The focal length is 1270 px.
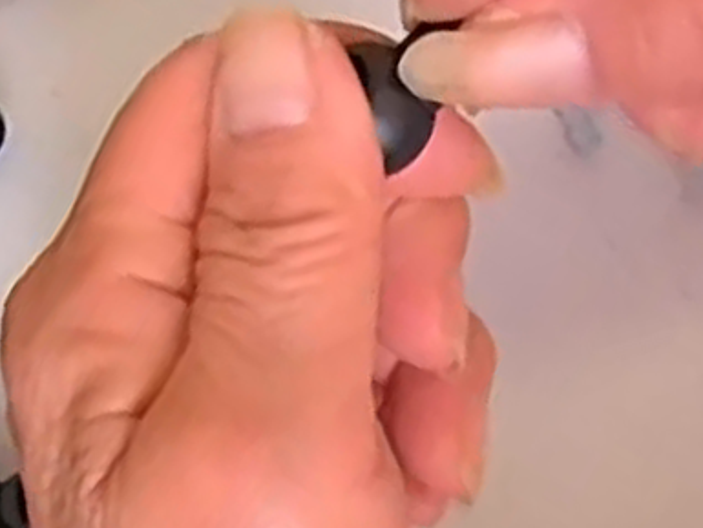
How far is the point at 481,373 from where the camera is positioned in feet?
0.671

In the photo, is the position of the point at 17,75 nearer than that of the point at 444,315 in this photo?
No

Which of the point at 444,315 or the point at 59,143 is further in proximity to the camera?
the point at 59,143

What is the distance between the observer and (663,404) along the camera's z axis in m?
0.283

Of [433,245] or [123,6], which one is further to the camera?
[123,6]

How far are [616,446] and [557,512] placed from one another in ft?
0.065

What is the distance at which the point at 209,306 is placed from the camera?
0.153m

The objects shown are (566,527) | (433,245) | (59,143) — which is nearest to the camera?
(433,245)

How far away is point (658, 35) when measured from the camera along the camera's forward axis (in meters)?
0.162

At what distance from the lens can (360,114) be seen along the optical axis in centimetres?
16.3

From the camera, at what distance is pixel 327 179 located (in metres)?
0.161

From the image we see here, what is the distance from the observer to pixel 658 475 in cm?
27.8

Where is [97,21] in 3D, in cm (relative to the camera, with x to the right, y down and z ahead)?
(-7.0, -6.7, 34.8)

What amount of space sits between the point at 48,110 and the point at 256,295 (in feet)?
0.650

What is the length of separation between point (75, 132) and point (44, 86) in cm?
1.6

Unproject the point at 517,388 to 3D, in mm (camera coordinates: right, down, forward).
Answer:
(36, 27, 280)

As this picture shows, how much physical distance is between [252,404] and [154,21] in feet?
0.727

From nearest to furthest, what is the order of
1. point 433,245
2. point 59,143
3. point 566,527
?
point 433,245
point 566,527
point 59,143

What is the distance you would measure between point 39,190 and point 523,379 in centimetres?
13.5

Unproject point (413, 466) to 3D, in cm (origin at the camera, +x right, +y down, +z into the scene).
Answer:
(1.0, 3.2, 20.3)

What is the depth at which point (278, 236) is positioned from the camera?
158 millimetres

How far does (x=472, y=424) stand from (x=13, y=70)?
191 millimetres

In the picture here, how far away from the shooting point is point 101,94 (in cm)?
33.8
